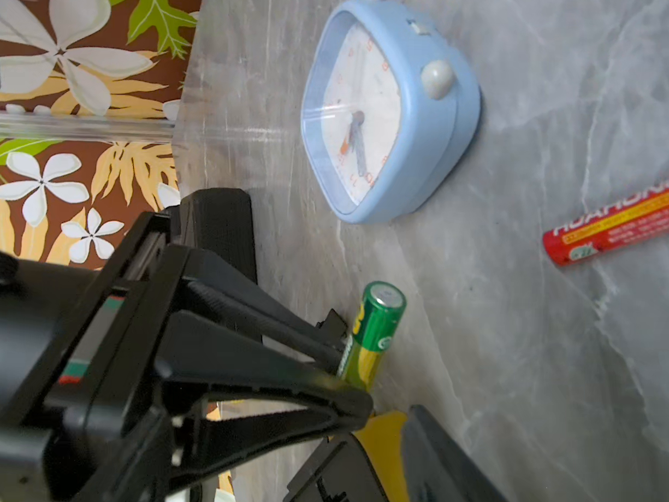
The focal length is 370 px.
**Question:** How far do I need to slide sideways to line up with the green battery near [383, 305]?
**Answer:** 1.2 inches right.

**Question:** how to center the jaws on the alarm near [379, 128]? left or right, up or down, how much
**Answer:** 1.8 inches right / 1.8 inches up.

**Question:** For the tool to point directly at the green battery near [383, 305], does it move up or down in the camera picture?
**Answer:** Up.

**Question:** how far do the fingers have to go forward to get to the alarm near [379, 128]
**Answer:** ~4.6 inches.

